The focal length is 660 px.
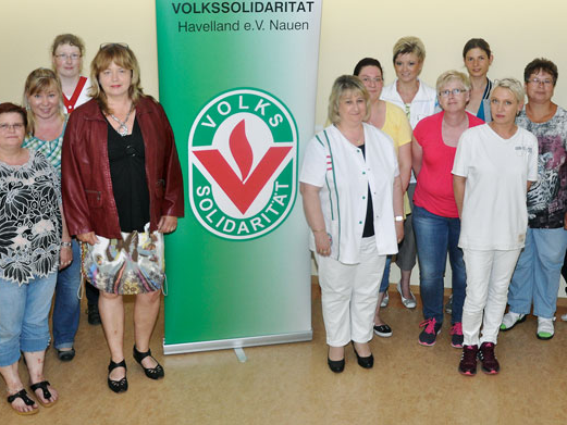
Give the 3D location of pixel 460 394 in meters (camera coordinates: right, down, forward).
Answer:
(0.88, 0.90, 3.30)

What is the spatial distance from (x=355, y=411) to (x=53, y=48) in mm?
2463

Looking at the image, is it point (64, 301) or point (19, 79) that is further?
point (19, 79)

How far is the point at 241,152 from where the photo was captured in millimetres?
3362

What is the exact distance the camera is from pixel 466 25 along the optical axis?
4.27 m

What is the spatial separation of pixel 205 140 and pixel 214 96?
0.23 metres

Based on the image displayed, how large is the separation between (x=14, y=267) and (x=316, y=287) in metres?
2.49

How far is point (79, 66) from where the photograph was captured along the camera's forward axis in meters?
3.61

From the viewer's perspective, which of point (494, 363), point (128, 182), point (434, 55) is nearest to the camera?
point (128, 182)

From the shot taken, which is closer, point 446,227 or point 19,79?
point 446,227

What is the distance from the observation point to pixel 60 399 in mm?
3177

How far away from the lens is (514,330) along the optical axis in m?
4.06

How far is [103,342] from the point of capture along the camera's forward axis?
381 cm

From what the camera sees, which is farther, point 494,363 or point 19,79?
point 19,79

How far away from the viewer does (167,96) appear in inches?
128

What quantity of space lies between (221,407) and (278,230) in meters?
0.97

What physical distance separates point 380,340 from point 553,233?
1.16m

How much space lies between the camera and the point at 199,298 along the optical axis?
11.7 ft

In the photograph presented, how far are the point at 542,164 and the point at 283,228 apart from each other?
1.45m

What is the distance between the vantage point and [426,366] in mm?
3580

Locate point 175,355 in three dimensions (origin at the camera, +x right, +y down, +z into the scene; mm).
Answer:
(-600, 800, 3637)

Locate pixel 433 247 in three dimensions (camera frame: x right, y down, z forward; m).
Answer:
(0.83, 0.19, 3.67)

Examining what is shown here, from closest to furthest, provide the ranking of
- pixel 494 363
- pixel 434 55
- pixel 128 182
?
pixel 128 182 → pixel 494 363 → pixel 434 55
